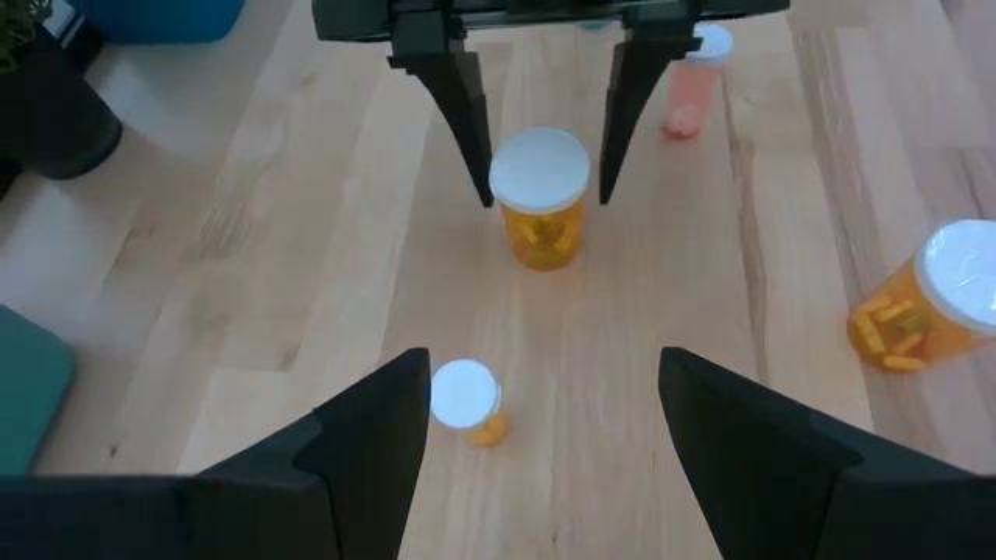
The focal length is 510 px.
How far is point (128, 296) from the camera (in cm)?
30.1
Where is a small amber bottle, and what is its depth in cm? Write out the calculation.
Pixel: (540, 165)
Opposite edges: (498, 199), (581, 199)
Apparent size = 581 − 498 = 83 px
True size ≈ 3.6 cm
Distance = focal length × true size / apparent size = 510 × 3.6 / 83 = 22.1 cm
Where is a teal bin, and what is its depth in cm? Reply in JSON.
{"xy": [36, 355], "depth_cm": 25.5}
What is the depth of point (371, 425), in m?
0.073
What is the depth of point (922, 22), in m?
0.321
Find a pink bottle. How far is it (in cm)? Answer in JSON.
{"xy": [696, 70], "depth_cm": 25.8}
